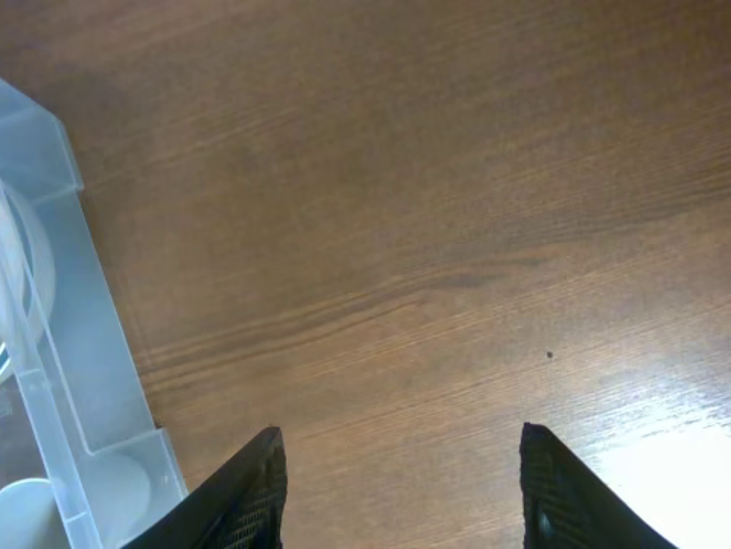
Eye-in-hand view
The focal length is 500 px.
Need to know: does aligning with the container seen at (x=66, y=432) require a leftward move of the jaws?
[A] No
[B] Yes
B
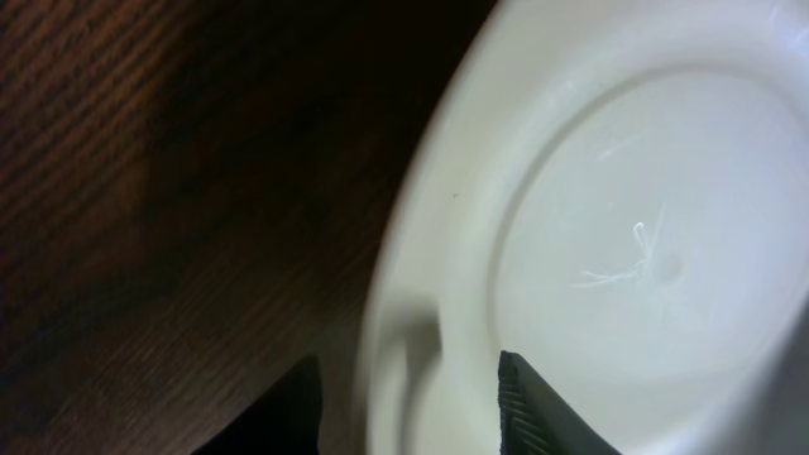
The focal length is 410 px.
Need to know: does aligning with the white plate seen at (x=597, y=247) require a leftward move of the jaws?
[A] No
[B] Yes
A
